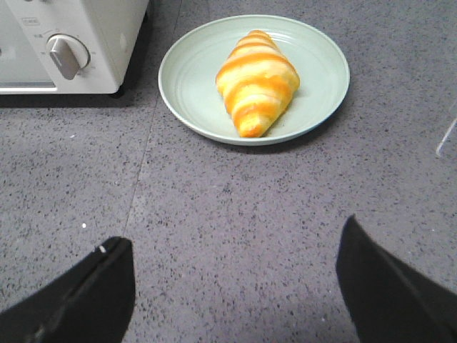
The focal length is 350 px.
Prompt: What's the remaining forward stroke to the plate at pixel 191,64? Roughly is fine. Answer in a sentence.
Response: Looking down the gripper's axis, the fingertips are behind the plate at pixel 191,64 by 13 inches.

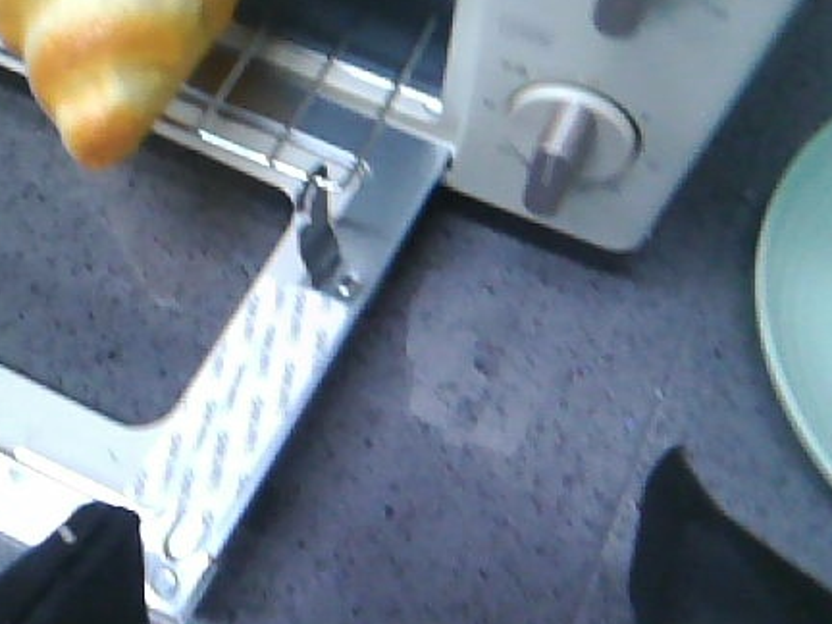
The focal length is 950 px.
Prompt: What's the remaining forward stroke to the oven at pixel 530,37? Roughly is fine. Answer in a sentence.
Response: Looking down the gripper's axis, the fingertips are behind the oven at pixel 530,37 by 5 inches.

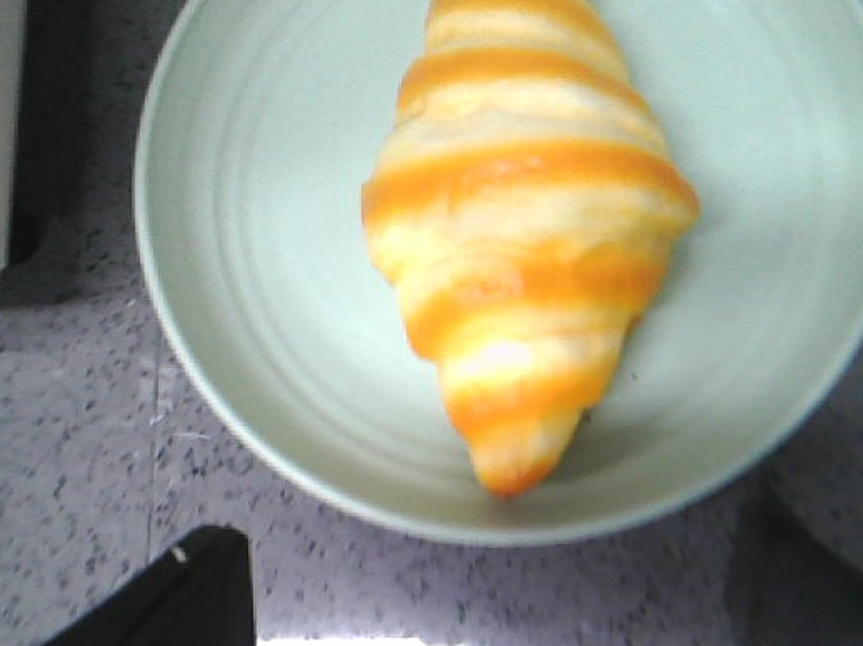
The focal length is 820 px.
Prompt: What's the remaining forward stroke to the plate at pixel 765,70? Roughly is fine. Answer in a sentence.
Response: Looking down the gripper's axis, the fingertips are behind the plate at pixel 765,70 by 6 inches.

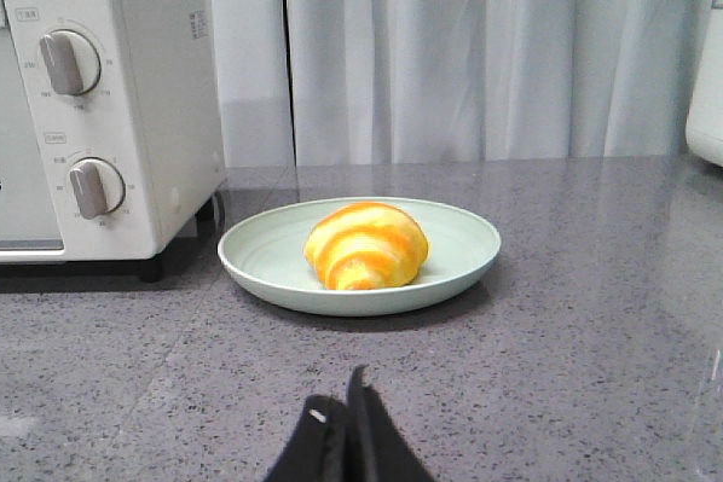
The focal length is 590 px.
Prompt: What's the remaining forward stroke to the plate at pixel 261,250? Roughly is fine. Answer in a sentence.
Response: Looking down the gripper's axis, the fingertips are behind the plate at pixel 261,250 by 13 inches.

